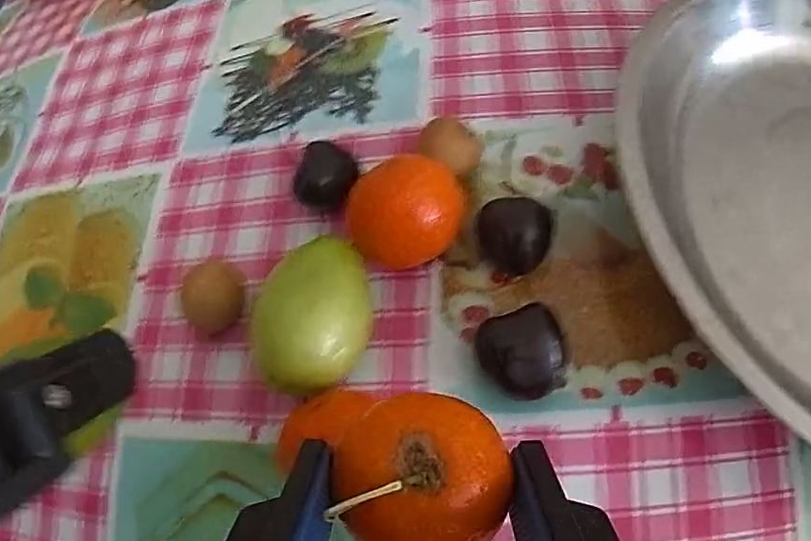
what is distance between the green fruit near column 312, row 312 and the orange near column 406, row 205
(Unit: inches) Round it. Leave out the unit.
2
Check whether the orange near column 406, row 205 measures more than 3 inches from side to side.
Nope
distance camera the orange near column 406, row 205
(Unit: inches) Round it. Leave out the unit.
7
